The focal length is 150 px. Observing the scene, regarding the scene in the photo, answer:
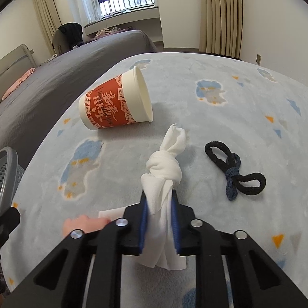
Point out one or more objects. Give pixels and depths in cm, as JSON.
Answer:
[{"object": "knotted white tissue", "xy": [163, 165], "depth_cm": 12.2}, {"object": "light blue blanket", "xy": [228, 106], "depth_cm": 19.0}, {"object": "red-and-white paper cup", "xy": [115, 101], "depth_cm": 14.4}]

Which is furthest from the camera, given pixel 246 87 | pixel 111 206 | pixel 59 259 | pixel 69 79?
pixel 69 79

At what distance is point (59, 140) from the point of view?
0.200 metres

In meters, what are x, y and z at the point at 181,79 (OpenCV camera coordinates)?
(0.051, -0.142, 0.250)

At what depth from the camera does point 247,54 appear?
1067 mm

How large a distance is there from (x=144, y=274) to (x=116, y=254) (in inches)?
2.52

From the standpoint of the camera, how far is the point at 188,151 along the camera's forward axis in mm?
153

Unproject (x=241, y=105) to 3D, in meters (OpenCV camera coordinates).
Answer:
(0.134, -0.077, 0.189)

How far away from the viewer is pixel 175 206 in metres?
0.095

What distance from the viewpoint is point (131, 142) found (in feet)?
0.562

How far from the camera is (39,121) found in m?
0.410

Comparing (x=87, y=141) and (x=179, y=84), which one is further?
(x=179, y=84)

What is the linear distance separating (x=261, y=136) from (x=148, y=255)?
0.184 meters

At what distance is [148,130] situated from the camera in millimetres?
180

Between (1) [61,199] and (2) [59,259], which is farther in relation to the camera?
(1) [61,199]

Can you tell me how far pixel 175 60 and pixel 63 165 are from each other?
0.350m

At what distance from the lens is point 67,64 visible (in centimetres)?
50.8

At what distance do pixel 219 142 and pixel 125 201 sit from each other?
11.1cm
